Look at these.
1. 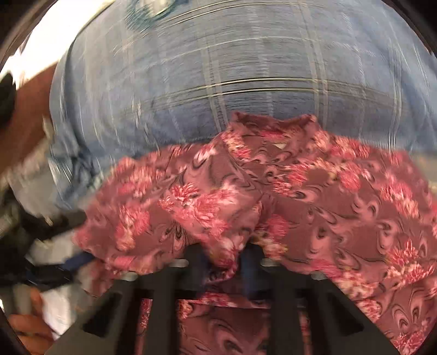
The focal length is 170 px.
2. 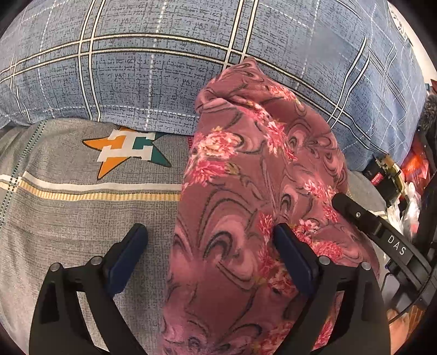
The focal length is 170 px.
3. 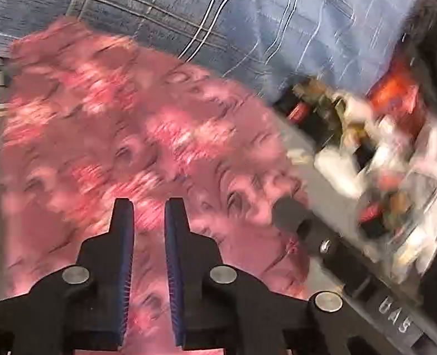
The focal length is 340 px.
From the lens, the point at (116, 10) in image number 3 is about 31.7 centimeters away.
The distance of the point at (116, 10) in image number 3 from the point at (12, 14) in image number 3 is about 11.0 centimeters.
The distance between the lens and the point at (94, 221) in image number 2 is 10.3 centimeters.
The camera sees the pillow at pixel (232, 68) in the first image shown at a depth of 19.3 centimeters.
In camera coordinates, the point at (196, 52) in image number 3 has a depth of 41.5 centimeters.
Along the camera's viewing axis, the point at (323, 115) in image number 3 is 56.5 centimeters out.
